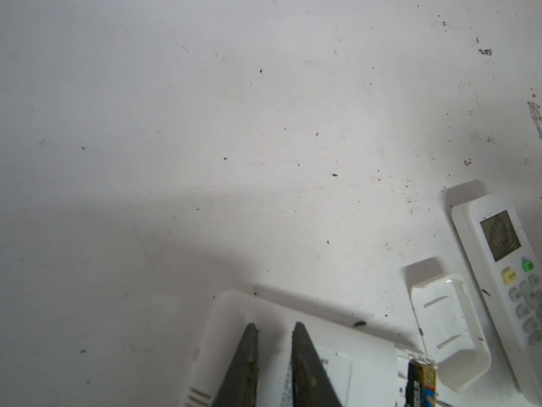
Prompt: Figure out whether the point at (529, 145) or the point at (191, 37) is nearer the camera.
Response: The nearer one is the point at (191, 37).

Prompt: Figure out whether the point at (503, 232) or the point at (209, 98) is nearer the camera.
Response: The nearer one is the point at (209, 98).

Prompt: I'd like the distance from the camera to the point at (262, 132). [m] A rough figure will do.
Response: I'd estimate 0.14 meters.

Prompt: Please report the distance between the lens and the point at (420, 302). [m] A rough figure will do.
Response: 0.15 meters, roughly.

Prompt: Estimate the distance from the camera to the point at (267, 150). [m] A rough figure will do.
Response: Estimated at 0.14 meters.

